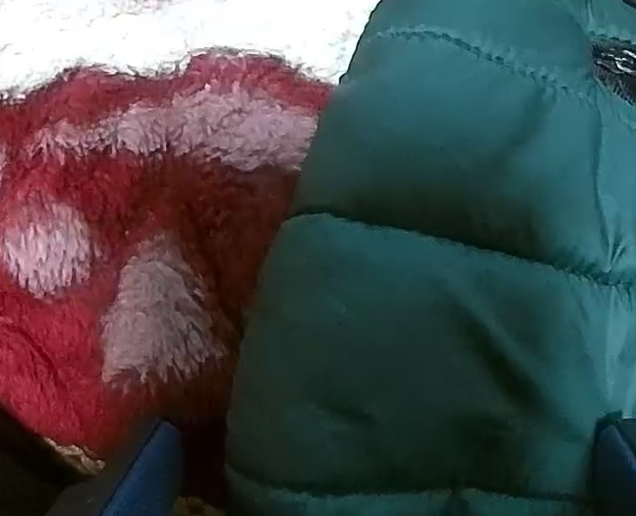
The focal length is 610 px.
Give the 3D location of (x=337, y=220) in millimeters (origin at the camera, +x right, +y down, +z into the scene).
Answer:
(3, -6, 102)

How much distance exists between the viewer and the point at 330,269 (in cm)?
9.9

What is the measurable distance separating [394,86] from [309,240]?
0.034 m

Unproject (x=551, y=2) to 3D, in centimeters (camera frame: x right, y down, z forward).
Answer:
(5.2, -5.9, 12.3)

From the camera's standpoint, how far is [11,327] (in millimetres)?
118

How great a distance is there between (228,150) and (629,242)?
3.24 inches

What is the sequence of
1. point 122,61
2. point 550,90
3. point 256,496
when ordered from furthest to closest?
point 122,61 → point 550,90 → point 256,496

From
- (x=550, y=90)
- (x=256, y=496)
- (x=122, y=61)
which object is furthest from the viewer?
(x=122, y=61)

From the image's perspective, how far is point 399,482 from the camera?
0.091 m

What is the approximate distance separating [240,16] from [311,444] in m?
0.099

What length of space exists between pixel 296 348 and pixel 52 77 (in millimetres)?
92

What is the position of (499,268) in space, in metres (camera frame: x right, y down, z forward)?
(0.031, 0.002, 0.100)

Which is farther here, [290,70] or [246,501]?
[290,70]

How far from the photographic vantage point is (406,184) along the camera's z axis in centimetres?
10.4

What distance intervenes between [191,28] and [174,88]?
0.060 ft

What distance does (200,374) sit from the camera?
0.371ft

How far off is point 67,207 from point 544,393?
10.2 centimetres

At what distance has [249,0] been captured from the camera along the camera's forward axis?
0.139 m

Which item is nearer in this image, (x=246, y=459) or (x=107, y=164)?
(x=246, y=459)

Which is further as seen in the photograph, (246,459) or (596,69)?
(596,69)

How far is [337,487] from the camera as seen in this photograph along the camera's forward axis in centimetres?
9.0

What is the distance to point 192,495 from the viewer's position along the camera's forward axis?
109 mm

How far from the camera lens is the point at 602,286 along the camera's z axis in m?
0.102
